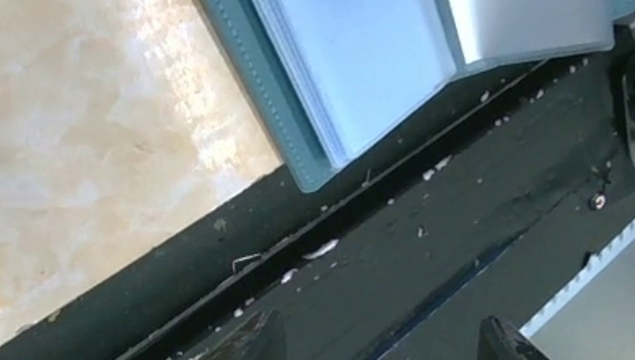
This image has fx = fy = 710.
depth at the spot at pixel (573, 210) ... 36 cm
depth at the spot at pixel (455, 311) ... 33 cm
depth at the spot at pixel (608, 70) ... 36 cm
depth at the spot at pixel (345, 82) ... 25 cm
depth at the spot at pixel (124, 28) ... 22 cm
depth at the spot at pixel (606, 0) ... 31 cm
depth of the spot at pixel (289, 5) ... 23 cm
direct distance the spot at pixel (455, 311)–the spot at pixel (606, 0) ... 16 cm
